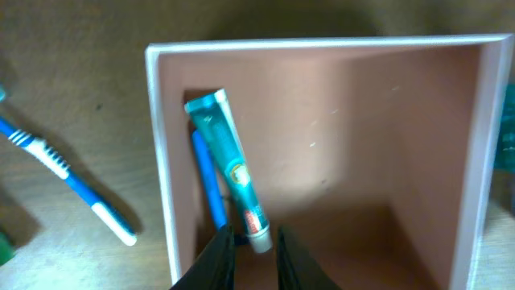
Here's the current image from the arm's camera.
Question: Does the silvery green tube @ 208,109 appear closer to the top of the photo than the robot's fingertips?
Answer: Yes.

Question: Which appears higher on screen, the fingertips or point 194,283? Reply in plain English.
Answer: The fingertips are higher in the picture.

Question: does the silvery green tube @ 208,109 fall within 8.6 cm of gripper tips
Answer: No

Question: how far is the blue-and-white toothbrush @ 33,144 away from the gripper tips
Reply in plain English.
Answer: 21.2 cm in a straight line.

